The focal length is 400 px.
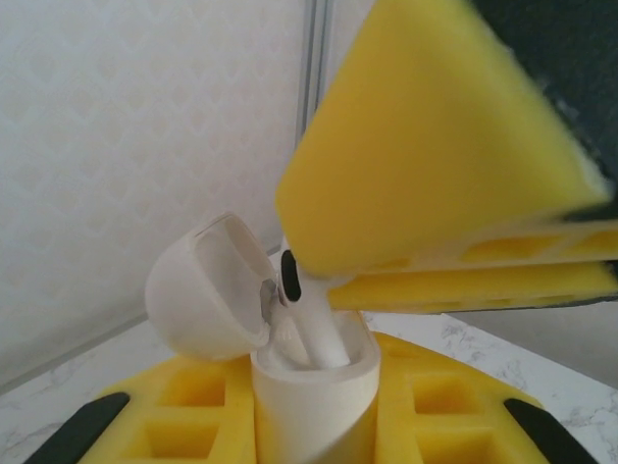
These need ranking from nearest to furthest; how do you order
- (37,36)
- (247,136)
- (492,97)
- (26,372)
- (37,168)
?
(492,97) < (37,36) < (37,168) < (26,372) < (247,136)

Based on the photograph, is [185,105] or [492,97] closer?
[492,97]

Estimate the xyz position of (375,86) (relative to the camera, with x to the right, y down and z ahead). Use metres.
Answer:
(0.008, -0.017, 0.047)

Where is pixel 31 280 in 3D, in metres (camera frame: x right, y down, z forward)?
(-0.313, 0.055, 0.447)

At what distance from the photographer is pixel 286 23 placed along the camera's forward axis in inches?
25.08

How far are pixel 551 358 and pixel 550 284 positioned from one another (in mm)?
678

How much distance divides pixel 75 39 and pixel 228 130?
0.805 ft

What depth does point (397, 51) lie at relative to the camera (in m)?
0.04

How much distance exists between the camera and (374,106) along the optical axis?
0.155 feet

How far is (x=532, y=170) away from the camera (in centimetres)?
3.6

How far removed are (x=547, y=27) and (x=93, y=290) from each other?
57.6 centimetres

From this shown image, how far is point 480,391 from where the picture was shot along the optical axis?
61 millimetres

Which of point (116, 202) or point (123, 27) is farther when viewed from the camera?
point (116, 202)

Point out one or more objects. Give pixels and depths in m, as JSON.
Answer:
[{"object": "white charging case", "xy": [315, 395], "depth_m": 0.055}]

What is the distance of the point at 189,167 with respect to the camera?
0.58 m

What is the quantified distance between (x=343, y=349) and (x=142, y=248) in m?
0.55

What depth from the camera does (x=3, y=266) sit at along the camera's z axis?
1.374 feet

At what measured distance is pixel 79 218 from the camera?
467 millimetres
